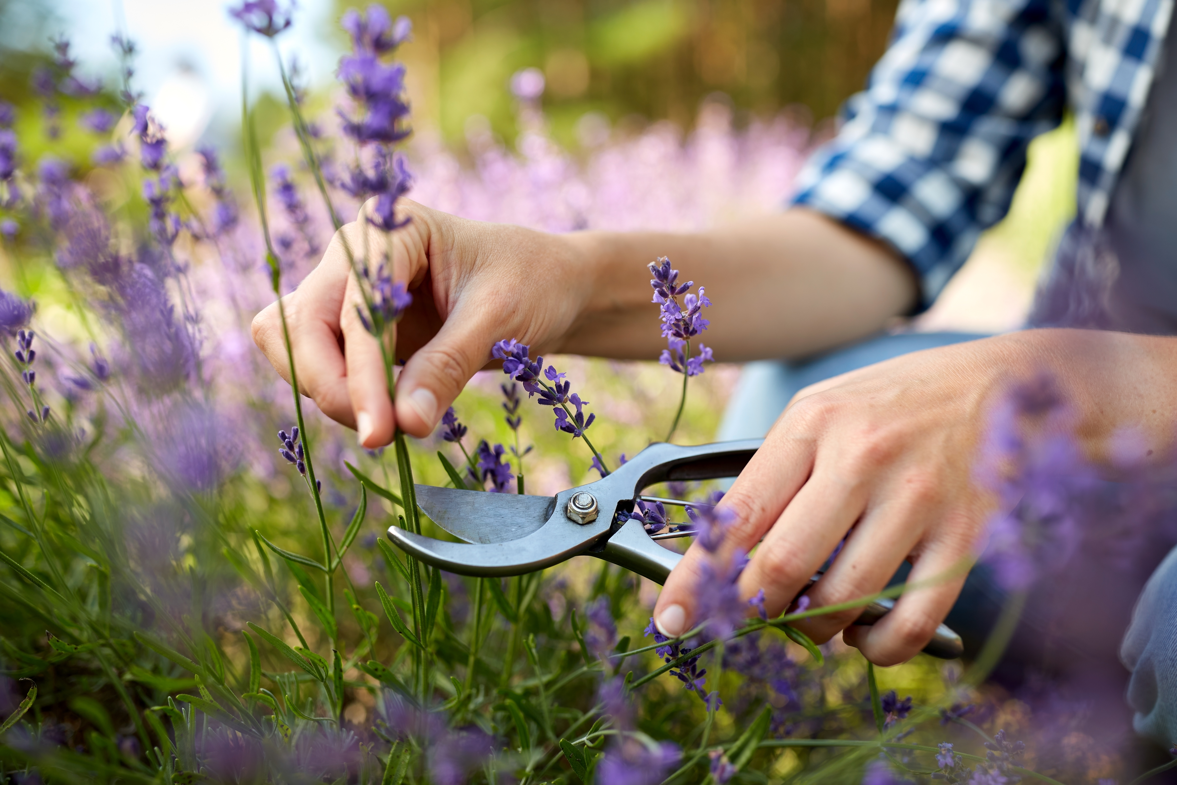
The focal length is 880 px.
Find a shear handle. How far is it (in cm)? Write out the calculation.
Position in the image: (666, 559)
Endpoints: (589, 552), (963, 644)
Span in the image = √((963 - 589)² + (644 - 552)²) = 385 px
True span ≈ 13.3 cm
Depth = focal length × true span / span in the image = 880 × 13.3 / 385 = 30.4 cm
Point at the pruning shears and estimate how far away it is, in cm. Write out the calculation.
Position in the image: (586, 524)
Endpoints: (388, 528), (958, 637)
Span in the image = √((958 - 388)² + (637 - 528)²) = 580 px
True span ≈ 20.1 cm
Depth = focal length × true span / span in the image = 880 × 20.1 / 580 = 30.5 cm
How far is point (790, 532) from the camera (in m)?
0.282
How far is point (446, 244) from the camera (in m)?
0.310
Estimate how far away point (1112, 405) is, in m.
0.320
